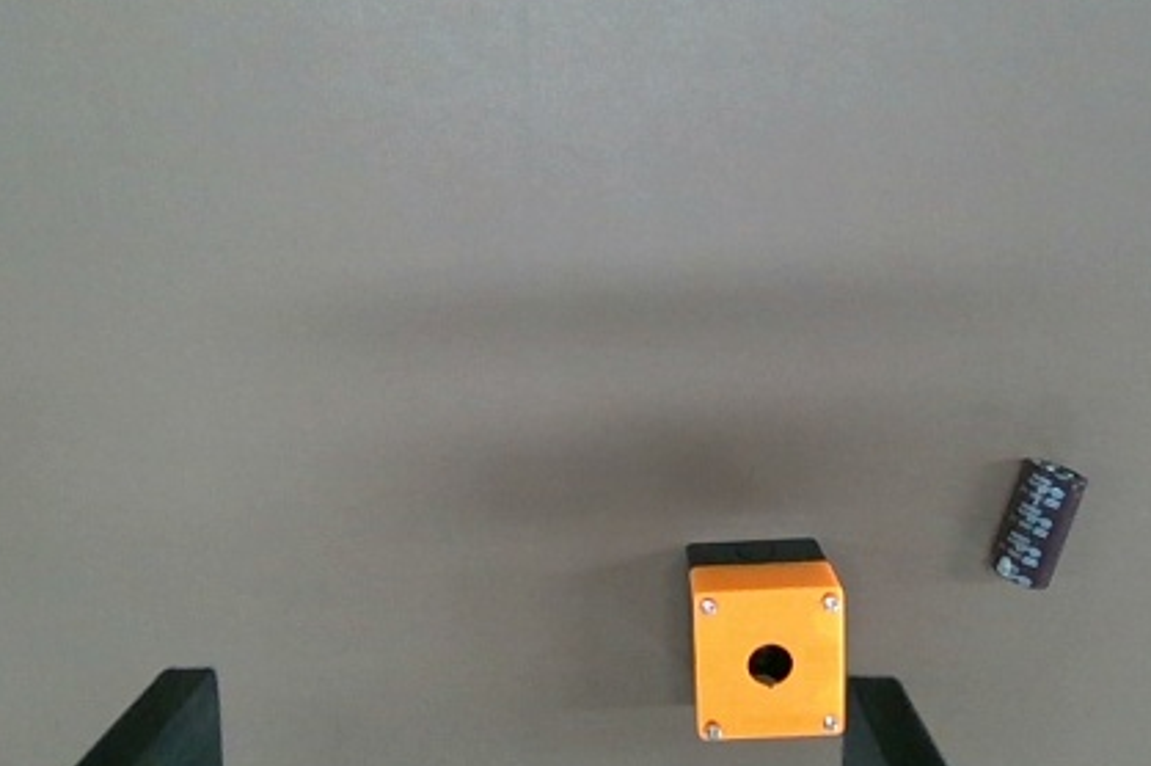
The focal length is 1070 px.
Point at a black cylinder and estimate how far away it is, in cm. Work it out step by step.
Pixel: (1039, 524)
Edge pixels: (1013, 581), (1058, 463)
Apparent size = sqrt((1058 - 1013)^2 + (581 - 463)^2) = 126 px
True size ≈ 6.6 cm
Distance = focal length * true size / apparent size = 1070 * 6.6 / 126 = 56.0 cm
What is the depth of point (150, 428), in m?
0.560
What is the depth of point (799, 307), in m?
0.547
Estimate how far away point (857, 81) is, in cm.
52.6
